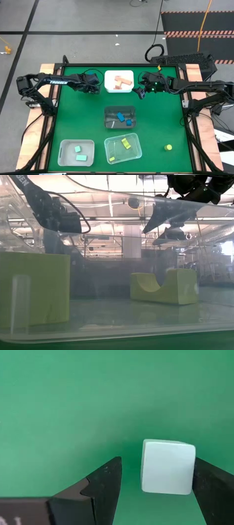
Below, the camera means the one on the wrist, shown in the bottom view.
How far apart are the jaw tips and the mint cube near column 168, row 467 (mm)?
16 millimeters
